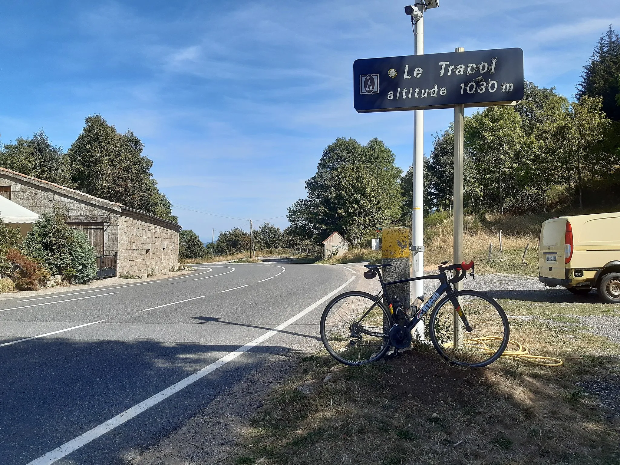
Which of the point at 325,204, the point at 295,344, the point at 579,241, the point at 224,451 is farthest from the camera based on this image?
the point at 325,204

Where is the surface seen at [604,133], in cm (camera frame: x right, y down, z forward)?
(1827, -617, 2769)

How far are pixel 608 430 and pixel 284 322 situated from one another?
584cm

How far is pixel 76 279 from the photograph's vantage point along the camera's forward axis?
18672 mm

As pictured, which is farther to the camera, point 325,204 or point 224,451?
point 325,204

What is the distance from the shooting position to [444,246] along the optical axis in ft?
86.7

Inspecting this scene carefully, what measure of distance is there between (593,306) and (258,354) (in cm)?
683

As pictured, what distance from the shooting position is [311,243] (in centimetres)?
6231

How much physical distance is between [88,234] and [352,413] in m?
22.5

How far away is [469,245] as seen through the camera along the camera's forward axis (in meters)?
23.7

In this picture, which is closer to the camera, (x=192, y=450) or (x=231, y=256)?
(x=192, y=450)

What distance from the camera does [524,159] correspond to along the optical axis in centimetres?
3509

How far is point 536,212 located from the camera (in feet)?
112

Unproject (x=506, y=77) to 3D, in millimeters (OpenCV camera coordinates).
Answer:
(2075, -1640, 4715)

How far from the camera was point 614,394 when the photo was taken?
12.1 feet

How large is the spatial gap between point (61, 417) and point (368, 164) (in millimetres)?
66414

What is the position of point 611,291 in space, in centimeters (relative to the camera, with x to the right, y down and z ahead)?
(623, 123, 922)

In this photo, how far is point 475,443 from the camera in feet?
9.83

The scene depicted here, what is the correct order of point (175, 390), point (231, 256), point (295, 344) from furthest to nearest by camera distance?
point (231, 256), point (295, 344), point (175, 390)

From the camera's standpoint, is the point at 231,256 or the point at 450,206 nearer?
the point at 450,206

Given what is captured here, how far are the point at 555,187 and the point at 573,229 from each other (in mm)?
28626

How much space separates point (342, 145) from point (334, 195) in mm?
19149

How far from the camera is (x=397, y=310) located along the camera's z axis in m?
4.60
